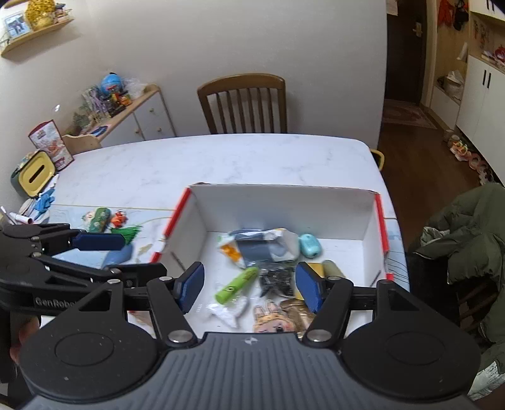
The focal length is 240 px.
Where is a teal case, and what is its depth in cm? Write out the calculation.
Pixel: (310, 245)
Edge pixels: (305, 233), (314, 258)
Size in the image = √((314 − 305)² + (258 − 233)²) = 27 px
Real size ≈ 4.1 cm
Distance = focal length × real size / size in the image = 240 × 4.1 / 27 = 36.4 cm
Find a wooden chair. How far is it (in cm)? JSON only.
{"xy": [243, 104], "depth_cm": 117.3}
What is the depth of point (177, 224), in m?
0.321
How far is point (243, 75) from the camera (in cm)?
102.3
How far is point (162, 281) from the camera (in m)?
0.092
